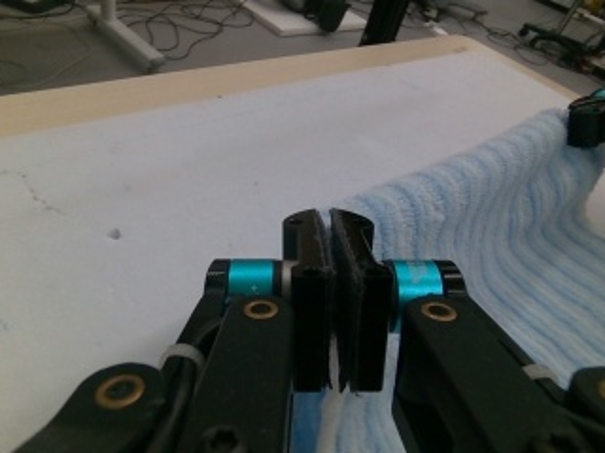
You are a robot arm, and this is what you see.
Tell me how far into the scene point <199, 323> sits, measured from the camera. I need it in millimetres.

72 mm

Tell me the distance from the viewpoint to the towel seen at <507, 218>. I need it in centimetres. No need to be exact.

23 cm

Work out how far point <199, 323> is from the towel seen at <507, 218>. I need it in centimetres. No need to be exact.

20 cm

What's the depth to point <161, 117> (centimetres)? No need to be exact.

26 cm

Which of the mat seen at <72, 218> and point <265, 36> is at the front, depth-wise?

the mat seen at <72, 218>

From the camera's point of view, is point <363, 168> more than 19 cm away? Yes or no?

yes

